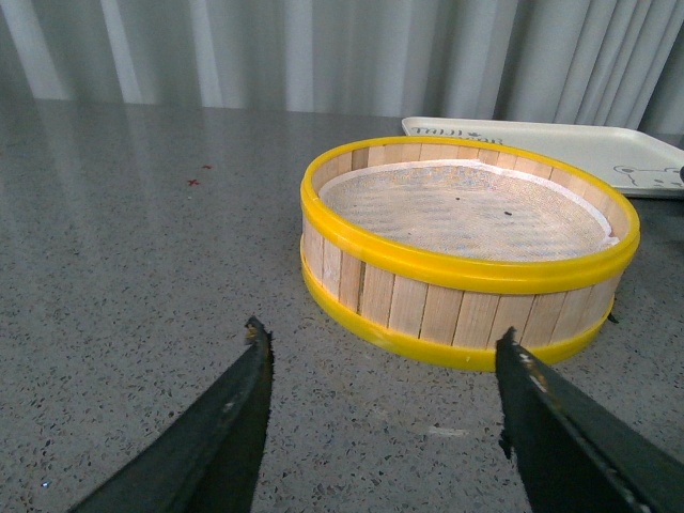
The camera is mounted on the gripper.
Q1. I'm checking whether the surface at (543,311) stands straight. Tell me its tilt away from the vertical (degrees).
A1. 1 degree

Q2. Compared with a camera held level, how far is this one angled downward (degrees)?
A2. 31 degrees

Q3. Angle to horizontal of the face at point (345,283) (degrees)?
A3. 88 degrees

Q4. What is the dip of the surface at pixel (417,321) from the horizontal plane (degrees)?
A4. 89 degrees

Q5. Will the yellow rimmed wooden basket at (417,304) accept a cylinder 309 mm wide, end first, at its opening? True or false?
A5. False

